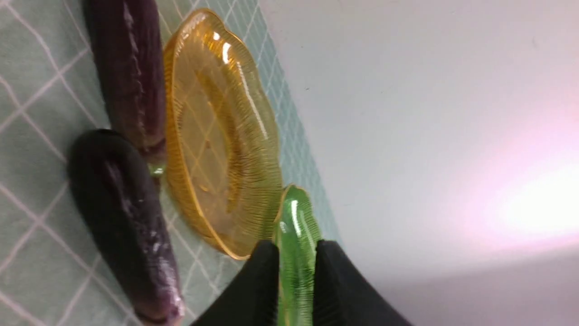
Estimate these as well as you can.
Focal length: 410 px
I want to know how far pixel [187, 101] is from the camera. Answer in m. 0.397
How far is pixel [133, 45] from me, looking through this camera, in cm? 26.6
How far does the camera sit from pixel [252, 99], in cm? 49.5
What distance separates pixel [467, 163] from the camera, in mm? 913
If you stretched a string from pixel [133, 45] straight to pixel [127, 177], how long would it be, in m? 0.088
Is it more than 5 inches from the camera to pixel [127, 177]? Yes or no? yes
